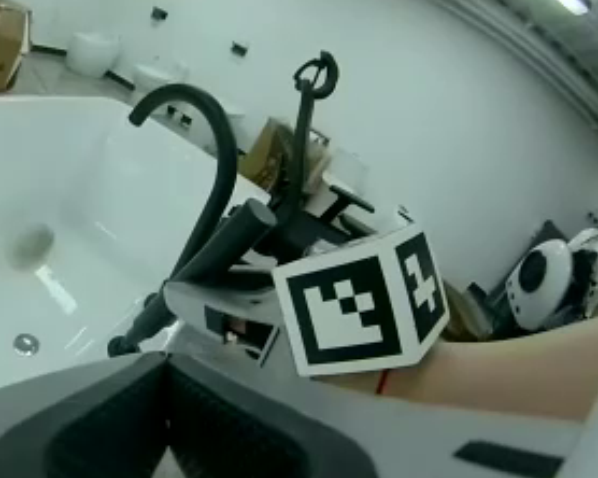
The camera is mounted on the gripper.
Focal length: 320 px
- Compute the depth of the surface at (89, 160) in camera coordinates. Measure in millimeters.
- 980 mm
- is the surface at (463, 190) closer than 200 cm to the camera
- No
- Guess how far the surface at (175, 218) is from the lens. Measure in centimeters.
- 108.7 cm
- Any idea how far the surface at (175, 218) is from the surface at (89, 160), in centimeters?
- 39.5 cm
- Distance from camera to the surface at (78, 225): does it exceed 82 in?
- No
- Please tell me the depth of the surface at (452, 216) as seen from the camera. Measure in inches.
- 143.5 in
